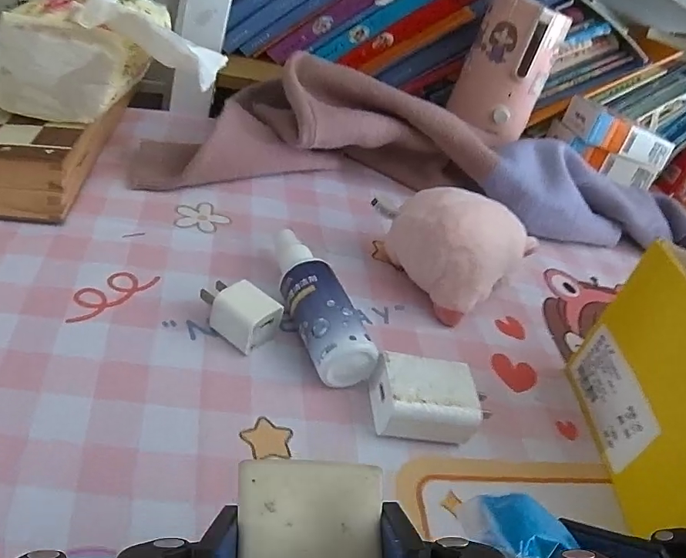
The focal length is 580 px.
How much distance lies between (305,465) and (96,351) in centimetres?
18.4

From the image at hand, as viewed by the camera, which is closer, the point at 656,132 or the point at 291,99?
the point at 291,99

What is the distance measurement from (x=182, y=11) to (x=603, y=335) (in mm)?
440

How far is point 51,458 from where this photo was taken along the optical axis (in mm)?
221

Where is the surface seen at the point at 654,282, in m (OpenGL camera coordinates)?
(0.188, 0.005, -0.313)

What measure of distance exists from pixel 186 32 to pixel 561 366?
0.42m

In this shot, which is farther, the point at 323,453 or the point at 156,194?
the point at 156,194

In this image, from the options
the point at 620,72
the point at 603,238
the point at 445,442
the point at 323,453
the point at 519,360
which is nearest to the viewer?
the point at 323,453

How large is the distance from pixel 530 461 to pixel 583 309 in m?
0.20

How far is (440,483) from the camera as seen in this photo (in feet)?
0.90

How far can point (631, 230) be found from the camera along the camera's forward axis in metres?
0.58

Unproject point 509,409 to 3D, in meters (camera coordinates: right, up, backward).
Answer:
(0.102, -0.077, -0.334)

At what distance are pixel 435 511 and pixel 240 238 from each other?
22.3 cm

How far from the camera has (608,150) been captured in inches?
24.21

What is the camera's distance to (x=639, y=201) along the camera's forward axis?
585 mm

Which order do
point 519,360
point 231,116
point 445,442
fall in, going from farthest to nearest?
point 231,116 → point 519,360 → point 445,442

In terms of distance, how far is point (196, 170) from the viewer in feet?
1.35

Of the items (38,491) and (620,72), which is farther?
(620,72)

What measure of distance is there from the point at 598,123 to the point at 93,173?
0.51 meters

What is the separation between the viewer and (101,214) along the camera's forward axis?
0.37 m

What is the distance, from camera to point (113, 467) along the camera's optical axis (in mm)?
228

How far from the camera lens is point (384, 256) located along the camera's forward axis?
1.391 feet

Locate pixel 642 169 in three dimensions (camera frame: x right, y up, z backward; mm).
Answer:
(368, 149, -640)
